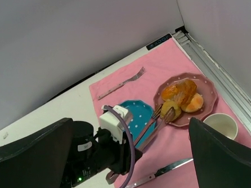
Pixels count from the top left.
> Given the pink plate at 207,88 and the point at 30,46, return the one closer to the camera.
the pink plate at 207,88
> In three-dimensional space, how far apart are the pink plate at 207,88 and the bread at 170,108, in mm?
138 millimetres
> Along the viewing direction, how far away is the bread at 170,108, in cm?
63.3 centimetres
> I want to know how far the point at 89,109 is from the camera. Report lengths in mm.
846 millimetres
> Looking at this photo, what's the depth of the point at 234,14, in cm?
48.3 centimetres
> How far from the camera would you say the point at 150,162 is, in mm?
620 millimetres
